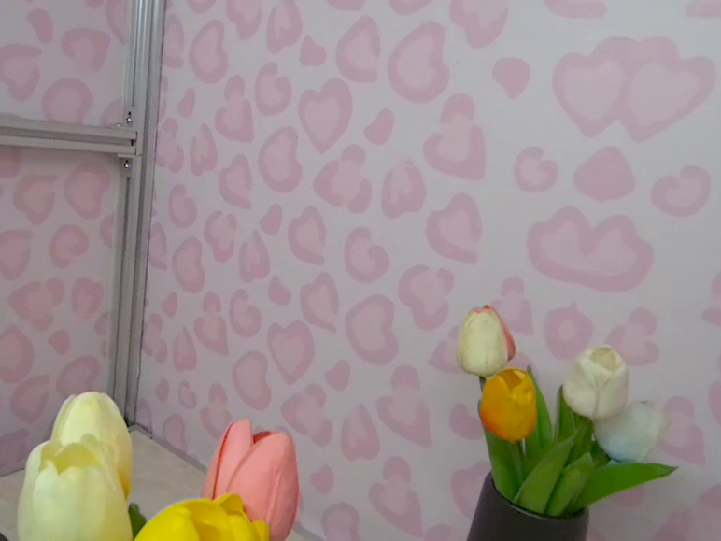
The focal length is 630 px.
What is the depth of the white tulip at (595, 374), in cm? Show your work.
Real span ≈ 4.1 cm
Edges: (595, 347), (595, 419)
Span in pixels = 419 − 347 = 72 px
Depth = focal length × real span / span in pixels = 630 × 4.1 / 72 = 35.9 cm
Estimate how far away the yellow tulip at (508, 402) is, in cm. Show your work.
Real span ≈ 4.3 cm
Edges: (508, 368), (508, 441)
Span in pixels = 441 − 368 = 73 px
Depth = focal length × real span / span in pixels = 630 × 4.3 / 73 = 37.1 cm
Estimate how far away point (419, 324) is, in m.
0.66
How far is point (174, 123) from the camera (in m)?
0.86
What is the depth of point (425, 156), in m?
0.64
